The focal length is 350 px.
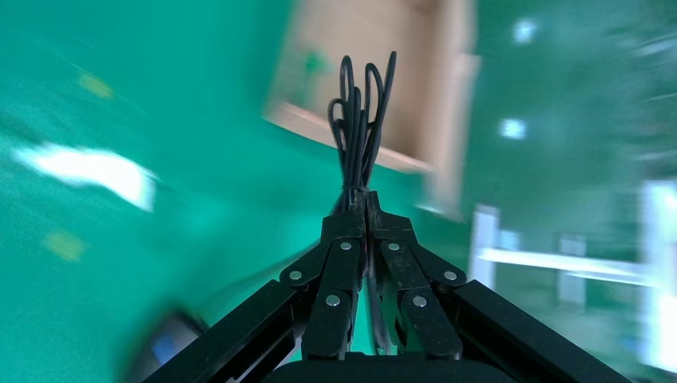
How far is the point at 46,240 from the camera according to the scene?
0.793 ft

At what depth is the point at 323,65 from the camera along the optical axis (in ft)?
1.24

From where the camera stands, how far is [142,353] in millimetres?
269

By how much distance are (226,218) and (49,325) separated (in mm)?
142

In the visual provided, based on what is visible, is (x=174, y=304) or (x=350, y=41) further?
(x=350, y=41)

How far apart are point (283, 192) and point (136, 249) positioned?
13.5cm

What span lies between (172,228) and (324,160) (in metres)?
0.16

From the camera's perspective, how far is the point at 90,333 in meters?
0.25

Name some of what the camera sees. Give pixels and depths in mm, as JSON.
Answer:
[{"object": "mouse", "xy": [163, 349], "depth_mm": 275}]

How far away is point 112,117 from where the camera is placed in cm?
26.7

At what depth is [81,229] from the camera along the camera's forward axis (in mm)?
253

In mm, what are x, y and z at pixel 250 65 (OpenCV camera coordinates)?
(-86, -125, 332)

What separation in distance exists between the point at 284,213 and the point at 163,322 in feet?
0.45

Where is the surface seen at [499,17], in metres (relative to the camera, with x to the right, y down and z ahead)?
(0.267, -0.300, 0.581)

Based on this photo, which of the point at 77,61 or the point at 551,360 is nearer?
the point at 551,360

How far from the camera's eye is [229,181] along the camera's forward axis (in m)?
0.32

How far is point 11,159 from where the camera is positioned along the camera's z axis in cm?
23.4

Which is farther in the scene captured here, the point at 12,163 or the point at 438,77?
the point at 438,77
